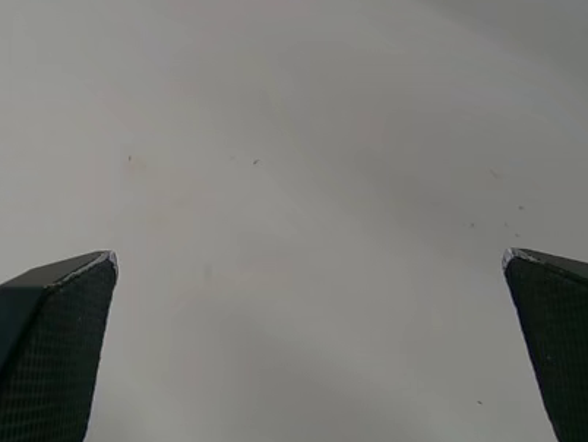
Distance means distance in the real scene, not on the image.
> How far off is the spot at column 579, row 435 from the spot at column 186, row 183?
The estimated distance from the spot at column 579, row 435 to the spot at column 186, row 183 is 153 mm.
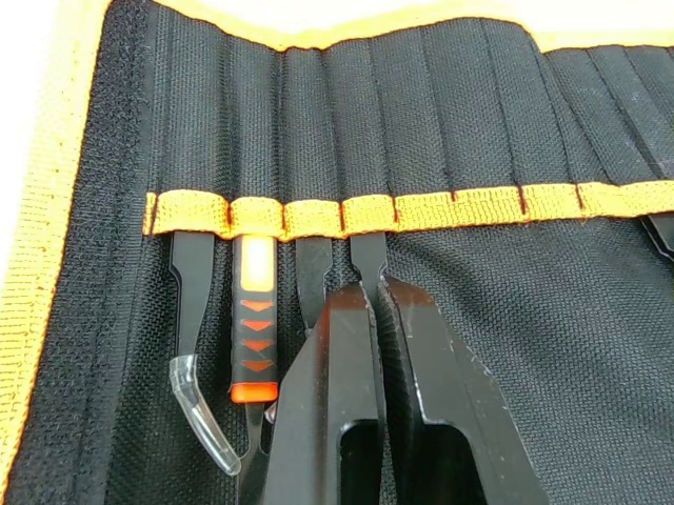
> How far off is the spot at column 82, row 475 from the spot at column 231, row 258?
The estimated distance from the spot at column 82, row 475 to the spot at column 231, row 258 is 53 mm.
